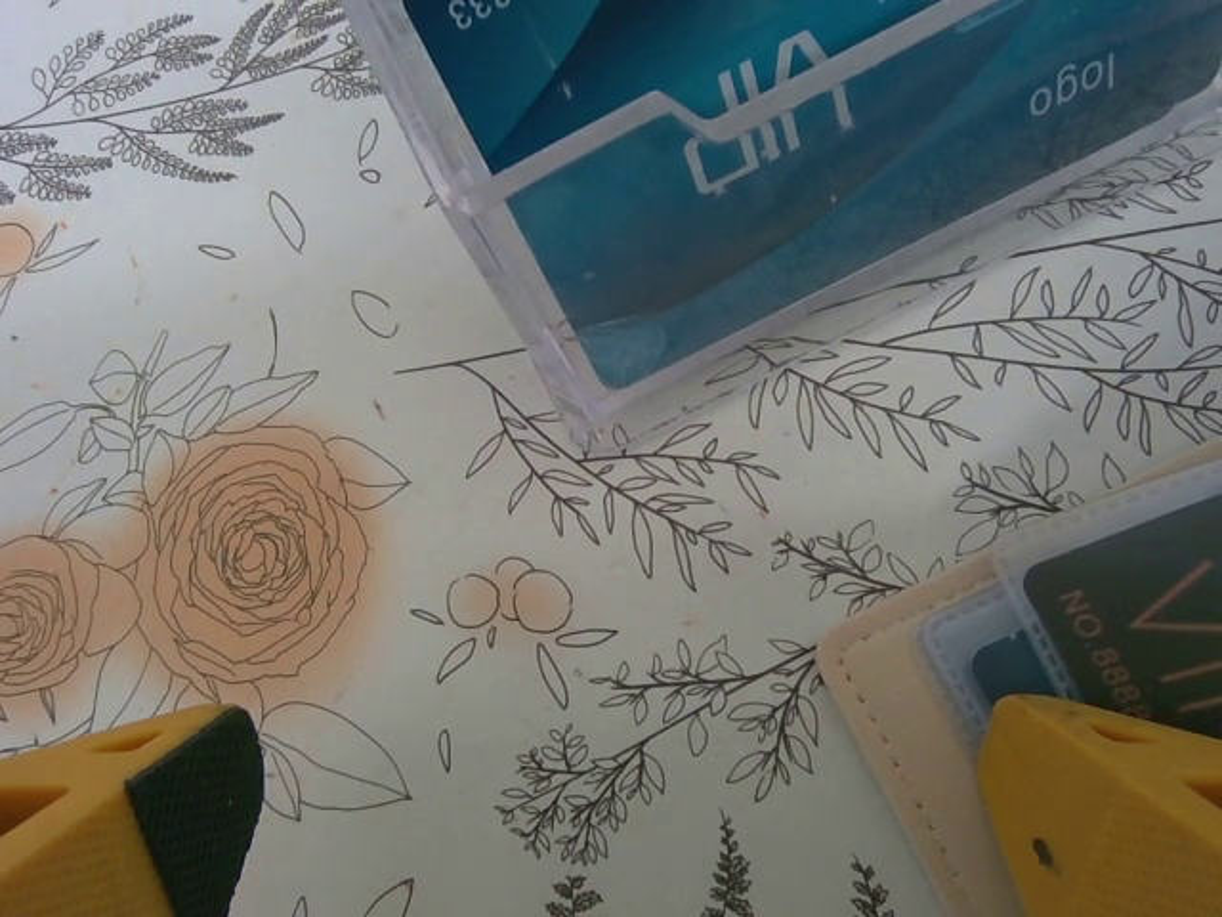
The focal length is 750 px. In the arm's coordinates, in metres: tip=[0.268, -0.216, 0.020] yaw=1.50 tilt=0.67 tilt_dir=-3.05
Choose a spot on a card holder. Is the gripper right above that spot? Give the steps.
Card holder: pixel (888, 660)
Where the gripper would land: (630, 724)
Offset right in the image ≈ 0.035 m
Offset up in the image ≈ 0.009 m
Image right, in the arm's axes = (cos(yaw), sin(yaw)) = (cos(1.50), sin(1.50)) = (0.071, 0.997)
Image up, in the arm's axes = (-sin(yaw), cos(yaw)) = (-0.997, 0.071)
Move = offset right * image right + offset up * image up = 0.035 * (0.071, 0.997) + 0.009 * (-0.997, 0.071) = (-0.006, 0.036) m
Target = tip + move = (0.268, -0.216) + (-0.006, 0.036) = (0.262, -0.180) m
Length of the move = sqrt((-0.006)^2 + 0.036^2) = 0.036 m
Lined up (within 0.02 m)? 0.036 >= 0.02, so no
